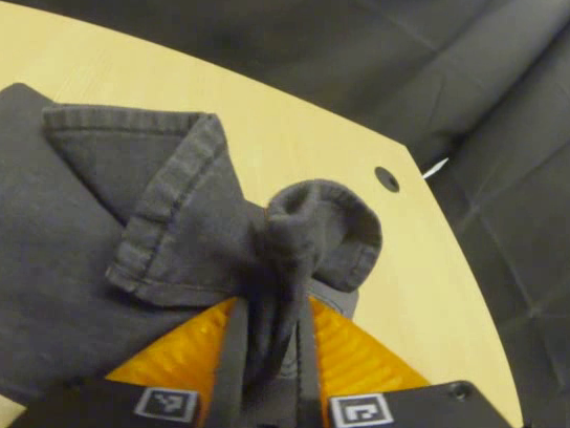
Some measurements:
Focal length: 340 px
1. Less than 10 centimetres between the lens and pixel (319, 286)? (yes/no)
no
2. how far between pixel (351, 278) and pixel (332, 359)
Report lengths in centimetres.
approx 8.3 centimetres
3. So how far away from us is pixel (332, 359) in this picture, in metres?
Roughly 0.102 metres.
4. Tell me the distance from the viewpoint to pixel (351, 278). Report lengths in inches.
Around 7.1 inches.
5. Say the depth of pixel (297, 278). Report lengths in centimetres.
Roughly 14.0 centimetres.
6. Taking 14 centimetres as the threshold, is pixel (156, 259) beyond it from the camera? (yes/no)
no
